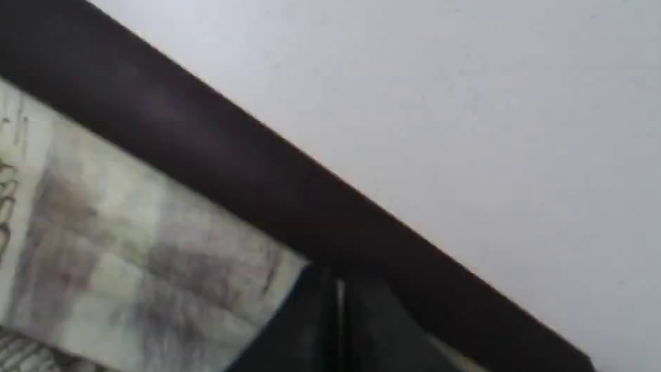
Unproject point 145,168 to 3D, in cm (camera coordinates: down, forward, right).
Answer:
(-0.4, 13.9, -4.0)

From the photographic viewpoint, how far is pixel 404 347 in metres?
0.086

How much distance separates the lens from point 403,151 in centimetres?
13.7

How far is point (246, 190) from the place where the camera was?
0.136 m

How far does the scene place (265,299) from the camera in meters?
0.139

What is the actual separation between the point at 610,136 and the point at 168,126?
0.092 meters

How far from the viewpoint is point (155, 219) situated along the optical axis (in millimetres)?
139

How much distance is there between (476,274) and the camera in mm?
137

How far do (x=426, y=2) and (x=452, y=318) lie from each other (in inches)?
2.64

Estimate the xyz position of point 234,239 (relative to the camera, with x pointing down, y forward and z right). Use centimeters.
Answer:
(1.1, 13.9, -2.1)

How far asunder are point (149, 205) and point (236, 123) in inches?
1.01

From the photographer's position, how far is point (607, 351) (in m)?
0.135

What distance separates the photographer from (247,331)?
0.456 ft

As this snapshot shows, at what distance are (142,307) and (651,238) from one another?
0.352 feet

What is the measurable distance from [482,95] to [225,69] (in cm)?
5.6

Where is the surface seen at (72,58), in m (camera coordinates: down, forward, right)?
(-0.026, 0.130, -0.052)

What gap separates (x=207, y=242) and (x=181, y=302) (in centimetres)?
1.4

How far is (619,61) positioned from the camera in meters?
0.133
